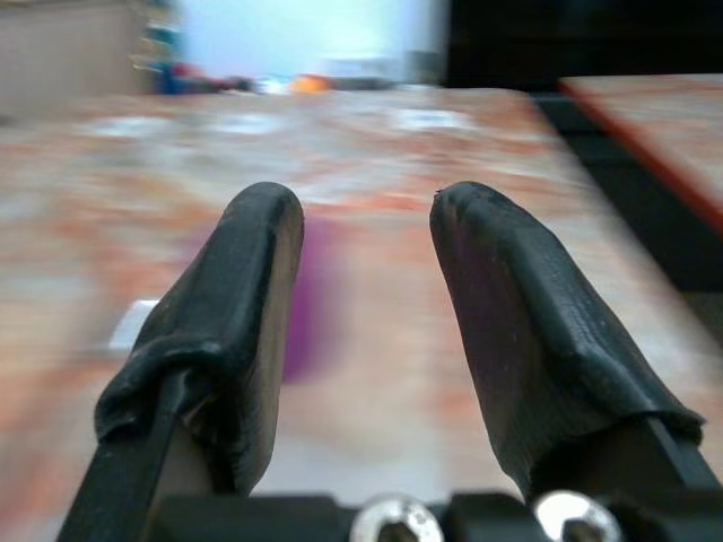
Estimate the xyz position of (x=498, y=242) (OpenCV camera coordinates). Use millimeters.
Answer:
(21, -4, 70)

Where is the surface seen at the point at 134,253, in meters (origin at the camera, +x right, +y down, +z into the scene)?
(-0.210, -0.011, 0.419)

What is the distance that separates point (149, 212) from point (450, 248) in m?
0.478

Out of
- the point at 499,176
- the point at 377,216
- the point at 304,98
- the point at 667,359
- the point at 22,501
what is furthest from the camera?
the point at 304,98

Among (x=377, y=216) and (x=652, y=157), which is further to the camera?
(x=652, y=157)

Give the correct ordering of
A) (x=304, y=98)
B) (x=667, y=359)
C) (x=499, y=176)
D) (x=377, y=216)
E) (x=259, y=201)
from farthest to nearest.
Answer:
(x=304, y=98)
(x=499, y=176)
(x=377, y=216)
(x=667, y=359)
(x=259, y=201)

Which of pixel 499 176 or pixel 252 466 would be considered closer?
pixel 252 466

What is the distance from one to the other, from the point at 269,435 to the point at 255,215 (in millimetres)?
35

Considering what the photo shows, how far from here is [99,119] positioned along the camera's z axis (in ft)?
2.960

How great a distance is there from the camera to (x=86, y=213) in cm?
50.0

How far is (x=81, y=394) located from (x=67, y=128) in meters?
0.791

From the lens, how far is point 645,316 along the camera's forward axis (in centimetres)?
30.7

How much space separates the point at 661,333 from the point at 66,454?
14.25 inches

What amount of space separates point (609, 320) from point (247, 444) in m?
0.053

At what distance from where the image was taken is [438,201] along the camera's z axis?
0.327 feet

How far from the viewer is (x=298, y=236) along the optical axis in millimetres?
93

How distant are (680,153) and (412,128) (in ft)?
1.250

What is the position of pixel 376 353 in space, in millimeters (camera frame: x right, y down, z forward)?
(11, 58, 296)

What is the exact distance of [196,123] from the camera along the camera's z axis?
0.848 metres

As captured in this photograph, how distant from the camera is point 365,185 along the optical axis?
53.8 centimetres

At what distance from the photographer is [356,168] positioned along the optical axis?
589mm

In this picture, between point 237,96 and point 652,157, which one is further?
point 237,96

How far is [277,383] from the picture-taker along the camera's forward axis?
0.071 meters
